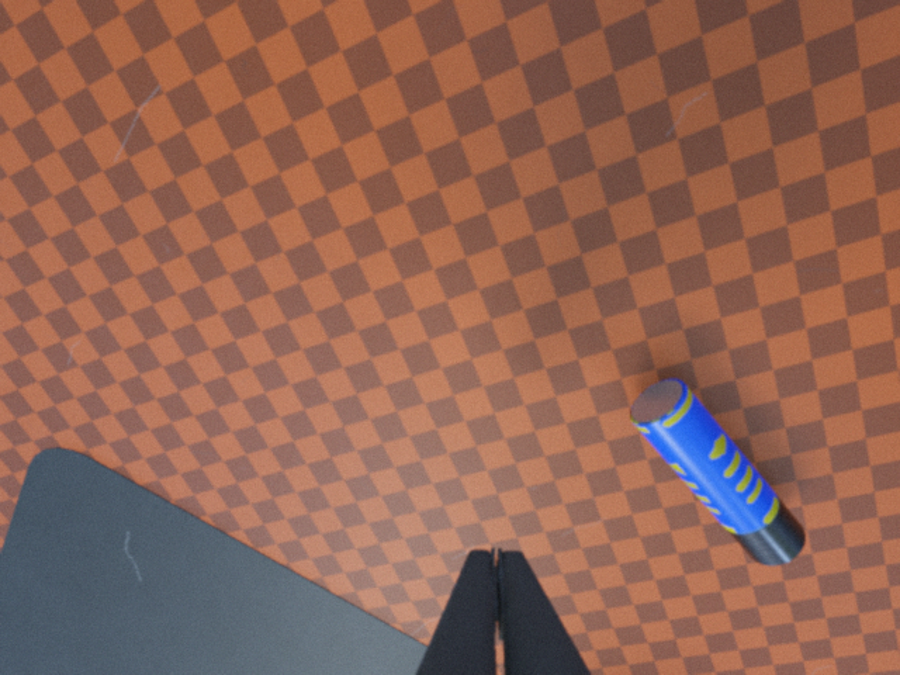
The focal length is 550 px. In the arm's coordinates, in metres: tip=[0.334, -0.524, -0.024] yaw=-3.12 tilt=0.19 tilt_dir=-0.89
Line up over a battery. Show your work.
Battery: at (717, 473)
Where the gripper would land: (502, 467)
Gap right in the image: about 0.047 m
Gap up in the image: about 0.015 m
Image right, in the arm's axes = (cos(yaw), sin(yaw)) = (cos(-3.12), sin(-3.12)) = (-1.000, -0.022)
Image up, in the arm's axes = (-sin(yaw), cos(yaw)) = (0.022, -1.000)
Move = gap right * image right + gap up * image up = 0.047 * (-1.000, -0.022) + 0.015 * (0.022, -1.000) = (-0.047, -0.016) m
New position = tip + move = (0.334, -0.524) + (-0.047, -0.016) = (0.287, -0.540) m
Distance to move = sqrt((-0.047)^2 + (-0.016)^2) = 0.050 m
Lined up before the move (within 0.02 m)? 0.050 >= 0.02, so no
